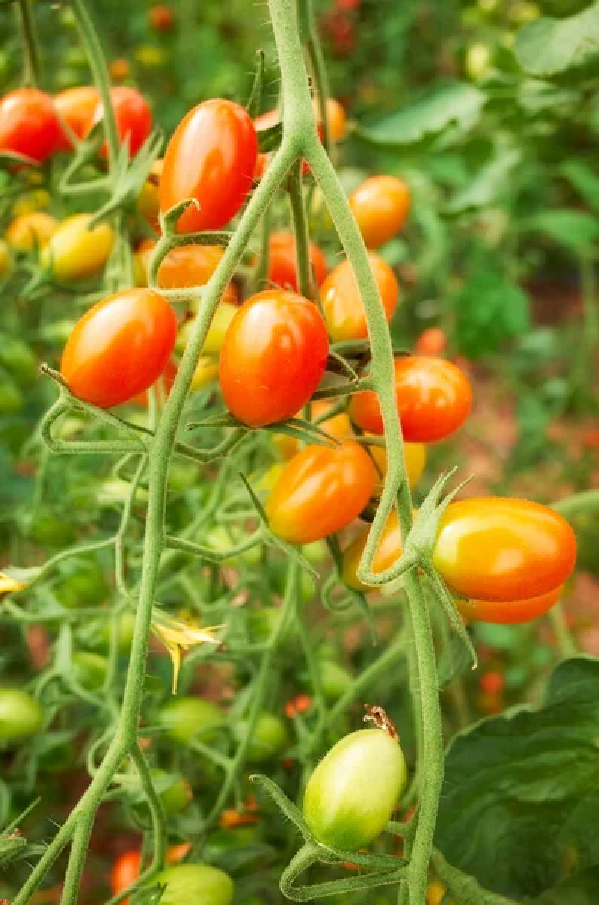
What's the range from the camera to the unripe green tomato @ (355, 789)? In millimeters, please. 381 mm
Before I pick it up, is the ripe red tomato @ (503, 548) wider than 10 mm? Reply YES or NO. YES
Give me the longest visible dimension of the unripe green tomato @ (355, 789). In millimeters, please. 33 mm
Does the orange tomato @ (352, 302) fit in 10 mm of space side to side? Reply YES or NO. NO
